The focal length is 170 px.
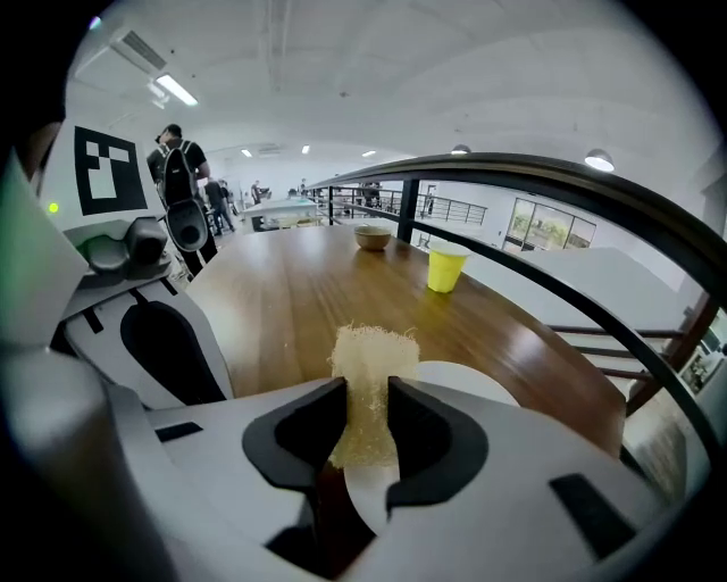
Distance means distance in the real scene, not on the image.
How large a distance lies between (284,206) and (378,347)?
2002 mm

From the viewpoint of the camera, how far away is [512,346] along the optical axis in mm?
194

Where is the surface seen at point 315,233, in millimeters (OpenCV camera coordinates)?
(-198, -229, 632)

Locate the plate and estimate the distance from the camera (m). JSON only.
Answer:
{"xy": [483, 385], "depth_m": 0.137}

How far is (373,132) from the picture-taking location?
3.513 meters

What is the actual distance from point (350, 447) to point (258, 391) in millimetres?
100

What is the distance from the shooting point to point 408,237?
0.727 m

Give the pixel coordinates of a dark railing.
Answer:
(545, 188)

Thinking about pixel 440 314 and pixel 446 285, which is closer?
pixel 440 314

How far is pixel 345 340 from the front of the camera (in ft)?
0.420

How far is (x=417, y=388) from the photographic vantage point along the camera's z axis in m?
0.089

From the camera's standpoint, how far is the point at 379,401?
10.4cm

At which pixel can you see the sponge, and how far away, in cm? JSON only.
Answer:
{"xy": [372, 358], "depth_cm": 11.8}

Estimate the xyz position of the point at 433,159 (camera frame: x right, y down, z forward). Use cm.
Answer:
(21.6, -42.8, 45.1)

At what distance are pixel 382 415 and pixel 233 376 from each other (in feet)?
0.512

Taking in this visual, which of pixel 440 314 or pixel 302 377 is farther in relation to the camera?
pixel 440 314

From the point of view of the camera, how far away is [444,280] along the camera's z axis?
28.9 centimetres

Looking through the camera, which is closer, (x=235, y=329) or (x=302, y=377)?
(x=302, y=377)

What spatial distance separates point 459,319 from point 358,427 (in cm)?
20.9

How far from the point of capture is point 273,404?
64 mm
